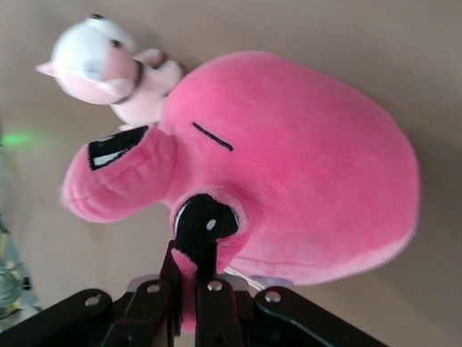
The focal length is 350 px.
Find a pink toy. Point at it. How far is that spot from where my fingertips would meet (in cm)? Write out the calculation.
Where the fingertips would meet: at (192, 259), depth ≈ 16.4 cm
Pink toy: at (274, 163), depth ≈ 18.7 cm
Forward = object depth - fingertip depth = 18.7 - 16.4 = 2.3 cm
Right of the fingertips ≈ 4.2 cm
Down from the fingertips ≈ -4.3 cm
Straight-line distance = sqrt(forward^2 + right^2 + down^2) = sqrt(2.3^2 + 4.2^2 + (-4.3)^2) = 6.4 cm
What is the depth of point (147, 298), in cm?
11.1
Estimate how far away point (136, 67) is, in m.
0.48
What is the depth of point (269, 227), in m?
0.18
